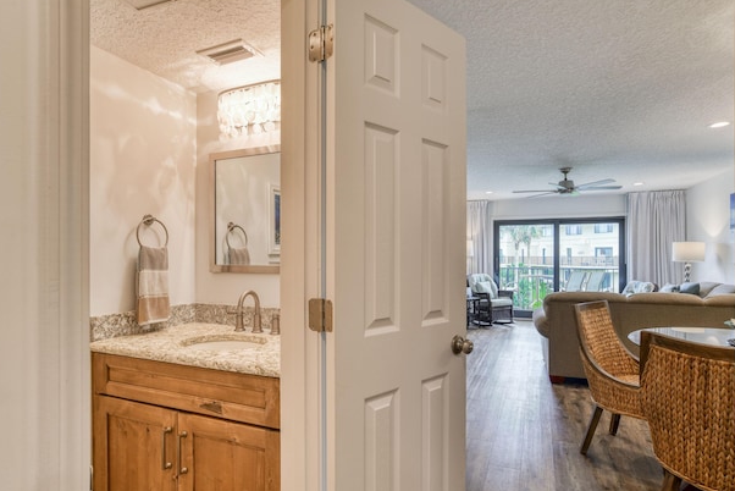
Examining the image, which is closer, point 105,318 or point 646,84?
point 105,318

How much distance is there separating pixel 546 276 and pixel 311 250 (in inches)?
318

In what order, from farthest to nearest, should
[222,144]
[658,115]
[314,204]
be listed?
[658,115], [222,144], [314,204]

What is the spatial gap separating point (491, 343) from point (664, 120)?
11.6ft

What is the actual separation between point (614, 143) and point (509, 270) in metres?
4.64

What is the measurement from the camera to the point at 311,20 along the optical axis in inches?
48.6

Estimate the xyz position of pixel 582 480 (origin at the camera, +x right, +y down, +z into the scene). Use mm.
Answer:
(1199, 1308, 2377)

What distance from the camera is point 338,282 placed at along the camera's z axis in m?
1.17

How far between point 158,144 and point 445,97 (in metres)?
1.56

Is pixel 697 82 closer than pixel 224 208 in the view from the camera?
No

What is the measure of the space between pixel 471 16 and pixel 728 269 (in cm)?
555

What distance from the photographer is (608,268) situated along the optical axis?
797cm

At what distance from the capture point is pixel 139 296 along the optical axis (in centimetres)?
211

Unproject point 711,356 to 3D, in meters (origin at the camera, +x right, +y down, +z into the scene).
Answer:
(1.28, 0.41, 1.59)

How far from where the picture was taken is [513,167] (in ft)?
18.2

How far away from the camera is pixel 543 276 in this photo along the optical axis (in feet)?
27.6

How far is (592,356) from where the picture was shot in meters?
2.71

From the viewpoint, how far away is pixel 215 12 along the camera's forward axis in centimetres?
173

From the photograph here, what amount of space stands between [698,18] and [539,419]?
269 centimetres

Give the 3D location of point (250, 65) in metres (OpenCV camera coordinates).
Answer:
(-0.57, -0.89, 2.15)

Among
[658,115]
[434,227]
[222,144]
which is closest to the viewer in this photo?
[434,227]

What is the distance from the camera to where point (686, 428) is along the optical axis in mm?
1674

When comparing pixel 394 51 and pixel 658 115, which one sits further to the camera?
pixel 658 115
